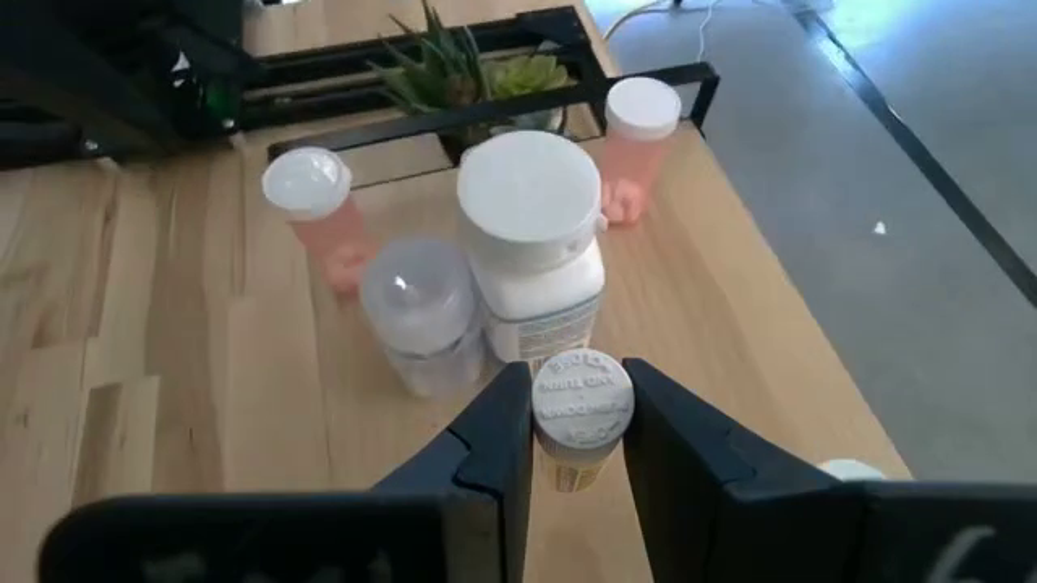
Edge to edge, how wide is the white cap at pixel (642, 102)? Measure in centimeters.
2.6 centimeters
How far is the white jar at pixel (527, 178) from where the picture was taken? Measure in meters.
0.139 meters
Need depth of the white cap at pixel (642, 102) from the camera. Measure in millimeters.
185 millimeters
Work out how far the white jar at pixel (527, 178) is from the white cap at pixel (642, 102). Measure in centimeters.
7.2 centimeters
